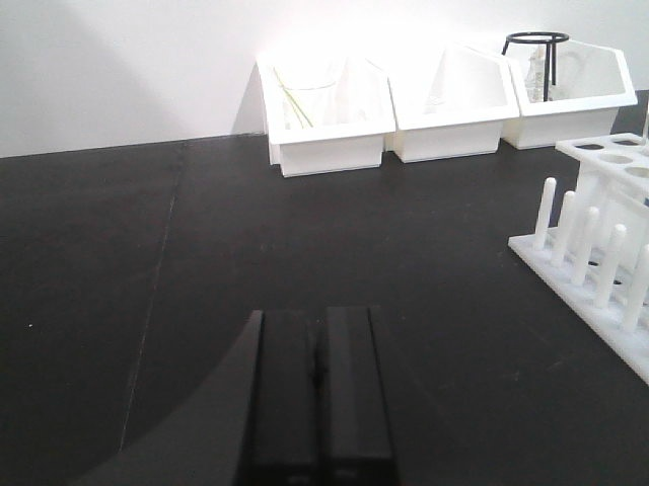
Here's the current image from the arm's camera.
Query: What distance is the point at x=393, y=470 from the camera at, in cm? Digits only.
Result: 6.8
Query: Please give distance of the point at x=393, y=470 from the point at x=219, y=329. Report lengths in cm. Digits only.
Result: 33.0
Query: State how much farther from the camera the point at x=476, y=98 is than the point at x=216, y=294. Report lengths in cm. Digits only.
Result: 27.6
Query: Tell me if the point at x=491, y=280 is nearer to the camera than 22 centimetres.
Result: no
Query: Which one is deeper in the image, the point at x=219, y=329 or the point at x=520, y=87?
Result: point at x=520, y=87
Query: What distance separates the point at x=265, y=348 from the camera, in cm? Digits only.
Result: 9.9
